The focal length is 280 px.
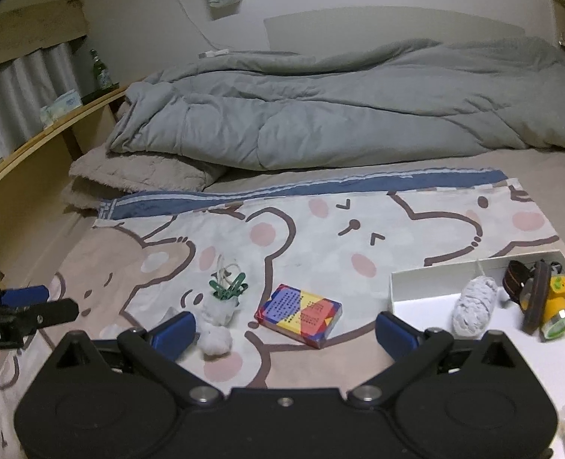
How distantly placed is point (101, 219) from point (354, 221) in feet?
2.039

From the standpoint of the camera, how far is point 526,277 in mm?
232

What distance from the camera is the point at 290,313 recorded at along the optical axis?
323 millimetres

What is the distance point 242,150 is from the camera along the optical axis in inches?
24.86

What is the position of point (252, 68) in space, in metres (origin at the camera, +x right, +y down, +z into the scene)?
(-0.095, -0.509, 0.774)

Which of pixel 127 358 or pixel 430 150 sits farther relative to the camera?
pixel 430 150

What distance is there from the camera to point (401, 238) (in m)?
0.393

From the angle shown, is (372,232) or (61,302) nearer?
(61,302)

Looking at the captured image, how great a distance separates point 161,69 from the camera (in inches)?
40.19

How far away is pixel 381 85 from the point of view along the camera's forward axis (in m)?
0.605

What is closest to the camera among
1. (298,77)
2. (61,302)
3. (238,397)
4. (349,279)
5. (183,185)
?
(238,397)

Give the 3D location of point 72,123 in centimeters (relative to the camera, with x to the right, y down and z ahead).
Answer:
(-67.8, -35.5, 66.2)

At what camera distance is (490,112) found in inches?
19.90

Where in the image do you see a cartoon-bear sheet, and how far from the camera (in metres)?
[319,224], 0.438 metres

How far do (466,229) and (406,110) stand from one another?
34.0cm

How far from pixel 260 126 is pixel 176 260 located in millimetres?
370

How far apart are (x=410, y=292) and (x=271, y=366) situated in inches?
7.25

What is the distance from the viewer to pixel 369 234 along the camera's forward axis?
1.349ft
